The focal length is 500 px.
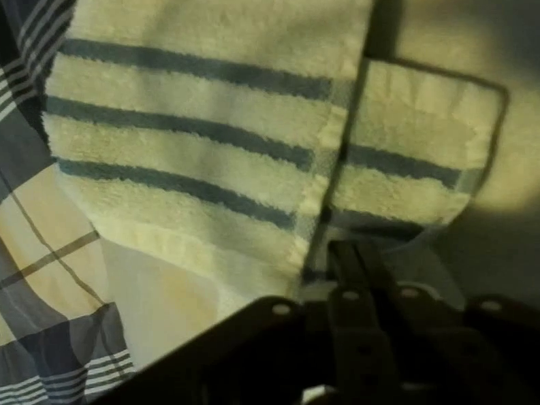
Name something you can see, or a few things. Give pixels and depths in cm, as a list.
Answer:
- pale towel [186, 96]: 19.4 cm

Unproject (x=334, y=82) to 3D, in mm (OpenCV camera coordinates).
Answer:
(22, -41, 173)

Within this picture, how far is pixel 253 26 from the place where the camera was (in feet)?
0.598

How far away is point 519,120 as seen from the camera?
0.174 metres

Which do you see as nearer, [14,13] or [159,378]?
[159,378]

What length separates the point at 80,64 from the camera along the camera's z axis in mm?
206

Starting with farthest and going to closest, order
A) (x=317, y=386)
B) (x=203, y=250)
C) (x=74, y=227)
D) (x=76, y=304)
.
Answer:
(x=76, y=304), (x=74, y=227), (x=203, y=250), (x=317, y=386)

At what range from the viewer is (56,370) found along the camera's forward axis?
0.605m

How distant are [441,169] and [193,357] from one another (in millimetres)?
116

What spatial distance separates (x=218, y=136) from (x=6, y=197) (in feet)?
1.323

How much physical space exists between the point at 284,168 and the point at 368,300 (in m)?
0.071

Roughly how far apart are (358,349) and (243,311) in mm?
32

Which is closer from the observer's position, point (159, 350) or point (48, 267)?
point (159, 350)

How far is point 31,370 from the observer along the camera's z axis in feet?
2.132

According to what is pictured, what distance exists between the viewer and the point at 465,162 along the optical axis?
176 millimetres

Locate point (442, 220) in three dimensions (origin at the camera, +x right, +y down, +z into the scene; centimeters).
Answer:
(6.2, 0.7, 18.0)

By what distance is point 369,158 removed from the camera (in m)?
0.178

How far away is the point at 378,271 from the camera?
0.140 meters
